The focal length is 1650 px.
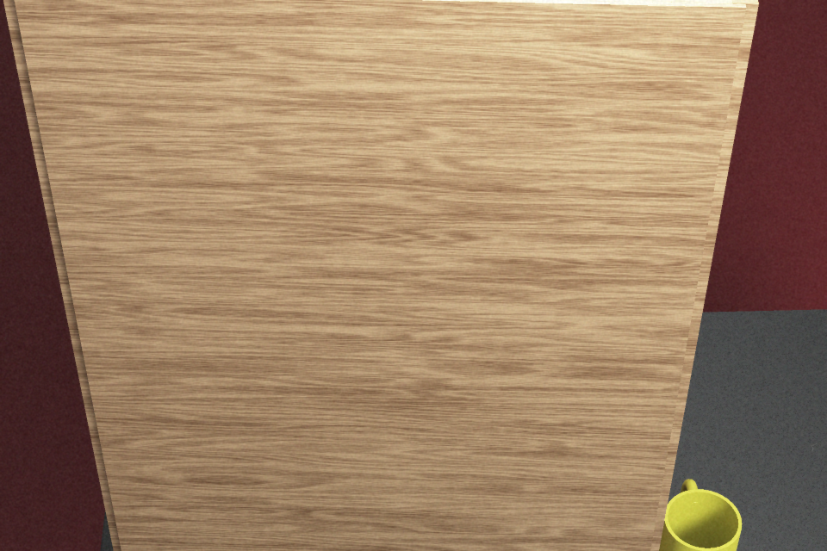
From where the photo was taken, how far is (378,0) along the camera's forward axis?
1.07 meters

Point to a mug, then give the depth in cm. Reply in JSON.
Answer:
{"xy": [700, 522], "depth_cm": 153.8}

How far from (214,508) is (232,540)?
1.86 inches

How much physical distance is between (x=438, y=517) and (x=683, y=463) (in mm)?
326

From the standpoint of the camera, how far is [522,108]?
1.13 meters

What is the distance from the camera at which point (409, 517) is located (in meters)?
1.45

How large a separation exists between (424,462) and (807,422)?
0.50 m

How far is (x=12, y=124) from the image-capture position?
9.874 feet

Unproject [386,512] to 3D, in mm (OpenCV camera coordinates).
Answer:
(-24, 208, 1447)

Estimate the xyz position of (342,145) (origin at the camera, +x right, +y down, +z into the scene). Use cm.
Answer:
(-5.0, -9.1, 115.8)

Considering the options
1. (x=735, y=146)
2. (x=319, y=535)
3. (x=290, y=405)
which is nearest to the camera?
(x=290, y=405)

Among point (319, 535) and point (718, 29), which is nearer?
point (718, 29)

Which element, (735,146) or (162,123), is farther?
(735,146)

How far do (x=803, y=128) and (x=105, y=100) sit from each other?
209.8cm

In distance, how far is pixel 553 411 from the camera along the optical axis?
4.420 feet

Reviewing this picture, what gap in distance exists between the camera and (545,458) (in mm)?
1389

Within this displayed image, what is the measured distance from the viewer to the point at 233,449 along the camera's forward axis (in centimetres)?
139.4

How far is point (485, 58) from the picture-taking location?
110.2cm
